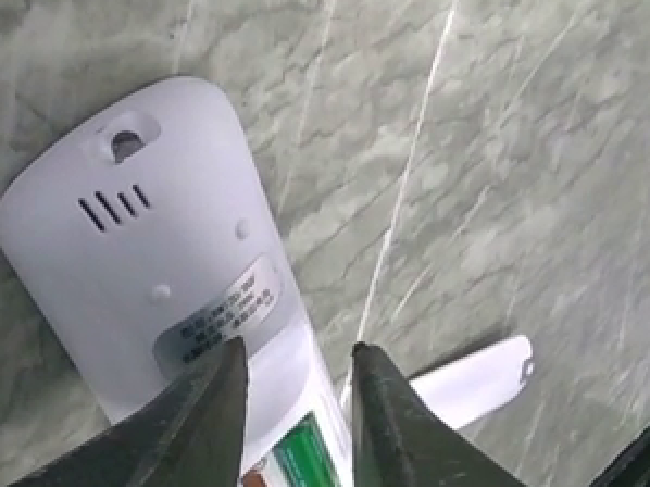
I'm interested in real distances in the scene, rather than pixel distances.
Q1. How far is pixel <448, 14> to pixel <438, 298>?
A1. Around 0.080 m.

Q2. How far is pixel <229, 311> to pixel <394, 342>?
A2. Around 0.090 m.

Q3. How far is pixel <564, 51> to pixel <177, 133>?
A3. Around 0.146 m.

